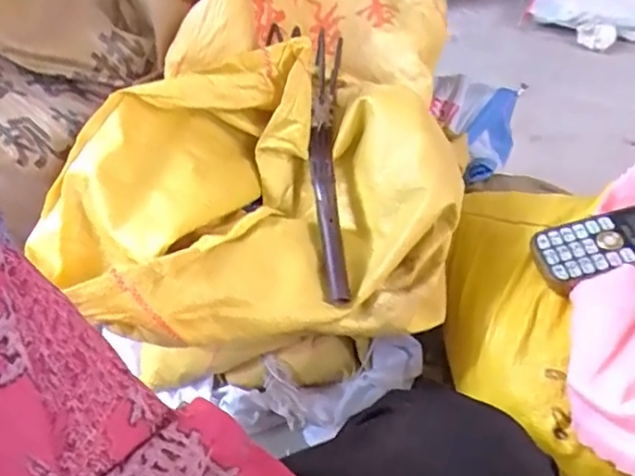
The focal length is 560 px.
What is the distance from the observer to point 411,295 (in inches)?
17.50

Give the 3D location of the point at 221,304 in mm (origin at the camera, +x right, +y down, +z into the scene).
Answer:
(-68, 47, 398)

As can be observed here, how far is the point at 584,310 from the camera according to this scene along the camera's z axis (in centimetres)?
42.8

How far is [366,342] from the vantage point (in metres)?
0.549

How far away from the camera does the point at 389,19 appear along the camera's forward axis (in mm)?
621

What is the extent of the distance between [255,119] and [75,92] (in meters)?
0.201

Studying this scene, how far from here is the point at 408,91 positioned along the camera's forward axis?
477 mm

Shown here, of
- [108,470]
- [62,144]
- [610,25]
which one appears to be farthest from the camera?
[610,25]

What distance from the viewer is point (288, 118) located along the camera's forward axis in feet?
1.563

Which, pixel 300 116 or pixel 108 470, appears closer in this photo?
pixel 108 470

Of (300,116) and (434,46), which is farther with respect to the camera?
(434,46)

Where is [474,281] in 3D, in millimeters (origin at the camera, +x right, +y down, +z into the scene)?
(145, 41, 522)

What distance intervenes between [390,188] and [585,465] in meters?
0.248

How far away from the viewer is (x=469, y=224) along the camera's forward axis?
0.555m

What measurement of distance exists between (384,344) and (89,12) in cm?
45.5

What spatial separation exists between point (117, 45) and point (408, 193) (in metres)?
0.342

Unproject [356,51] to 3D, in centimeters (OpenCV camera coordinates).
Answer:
(4.3, -20.3, 61.3)

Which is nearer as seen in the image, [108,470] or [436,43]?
[108,470]

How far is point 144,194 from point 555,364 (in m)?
0.335

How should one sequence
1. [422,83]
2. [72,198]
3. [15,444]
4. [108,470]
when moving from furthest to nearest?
[422,83]
[72,198]
[108,470]
[15,444]

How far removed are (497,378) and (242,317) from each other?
0.689ft

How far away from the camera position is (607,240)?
45.7 centimetres

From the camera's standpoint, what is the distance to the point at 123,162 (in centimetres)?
43.8
